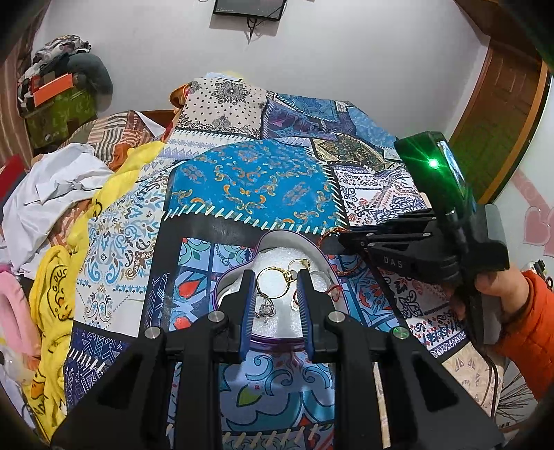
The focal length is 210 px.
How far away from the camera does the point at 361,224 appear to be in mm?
257

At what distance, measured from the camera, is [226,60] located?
3.331 feet

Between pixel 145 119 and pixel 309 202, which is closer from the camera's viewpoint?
pixel 309 202

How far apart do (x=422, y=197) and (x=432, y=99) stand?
1842 mm

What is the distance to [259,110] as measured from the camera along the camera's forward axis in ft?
1.755

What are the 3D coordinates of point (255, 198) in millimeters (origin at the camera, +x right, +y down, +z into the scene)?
(-26, -30, 252)

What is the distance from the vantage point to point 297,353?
0.465ft

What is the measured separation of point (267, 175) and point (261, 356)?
21.8 centimetres

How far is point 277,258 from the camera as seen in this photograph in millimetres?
183

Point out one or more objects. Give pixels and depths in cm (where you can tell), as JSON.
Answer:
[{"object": "silver pendant", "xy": [265, 310], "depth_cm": 14.4}, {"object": "gold hoop ring", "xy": [274, 282]}, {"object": "orange sleeve", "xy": [528, 333]}]

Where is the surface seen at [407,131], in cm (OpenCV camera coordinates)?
(117.7, -83.5, 154.3)

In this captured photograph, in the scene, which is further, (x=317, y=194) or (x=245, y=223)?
(x=317, y=194)

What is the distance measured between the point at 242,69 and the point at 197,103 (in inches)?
36.05

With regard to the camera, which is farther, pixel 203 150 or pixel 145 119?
pixel 145 119

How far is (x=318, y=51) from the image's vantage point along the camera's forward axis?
1030mm

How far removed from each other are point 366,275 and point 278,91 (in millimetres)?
1412

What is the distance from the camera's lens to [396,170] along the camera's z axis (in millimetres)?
335

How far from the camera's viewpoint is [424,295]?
16.2 centimetres
